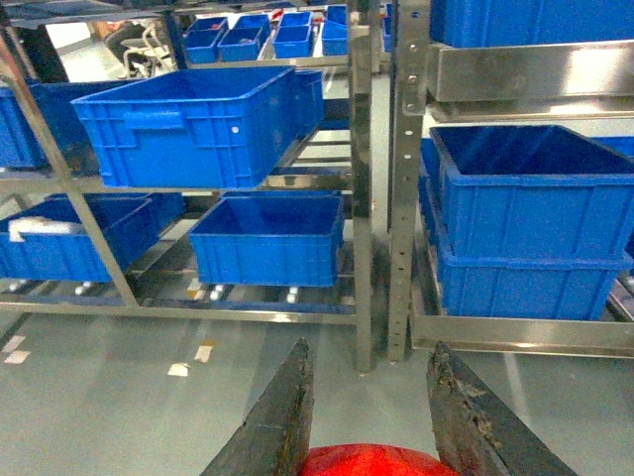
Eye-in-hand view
Q1. The spot at pixel x=414, y=47 and the spot at pixel x=330, y=335: distance?
A. 92.2 cm B. 136.6 cm C. 62.2 cm
A1. A

Q2. What's the distance from my viewpoint to the spot at pixel x=513, y=72?
A. 13.7 cm B. 6.8 cm C. 27.5 cm D. 55.3 cm
A2. D

Q3. Does the spot at pixel x=236, y=366 or the spot at pixel x=414, y=47 sit farther from the camera?
A. the spot at pixel x=236, y=366 B. the spot at pixel x=414, y=47
A3. A

Q4. What distance separates the spot at pixel x=330, y=335 from the camera?
A. 64.7 cm B. 132.8 cm
A4. B

Q5. Kindly provide the distance between the spot at pixel x=491, y=208 and the spot at pixel x=513, y=72.
A. 50.7 cm B. 25.7 cm
A5. B

Q6. please estimate depth for the spot at pixel x=491, y=208
A. 73.7 cm B. 237.7 cm C. 132.4 cm
A6. A

Q7. Let me know the depth of the spot at pixel x=50, y=279.
A. 47.1 cm B. 28.9 cm C. 125.4 cm D. 76.9 cm
A7. C

Q8. How much distance separates the camera from the spot at pixel x=21, y=176?
A. 91.3 cm B. 20.8 cm C. 43.6 cm
A8. A

